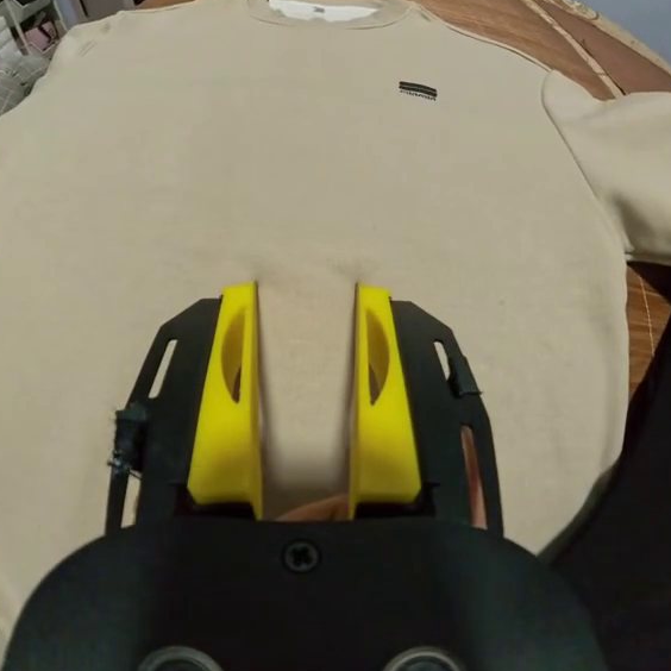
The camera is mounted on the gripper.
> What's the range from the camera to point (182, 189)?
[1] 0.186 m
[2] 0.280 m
[1] 0.186 m
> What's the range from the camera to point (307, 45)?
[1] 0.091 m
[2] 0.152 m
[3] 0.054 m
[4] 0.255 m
[4] 0.255 m
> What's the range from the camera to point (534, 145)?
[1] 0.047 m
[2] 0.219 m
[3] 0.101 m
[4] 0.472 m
[2] 0.219 m
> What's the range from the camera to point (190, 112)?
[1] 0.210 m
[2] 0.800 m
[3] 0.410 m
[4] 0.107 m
[1] 0.210 m
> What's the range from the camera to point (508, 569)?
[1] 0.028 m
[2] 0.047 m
[2] 0.047 m
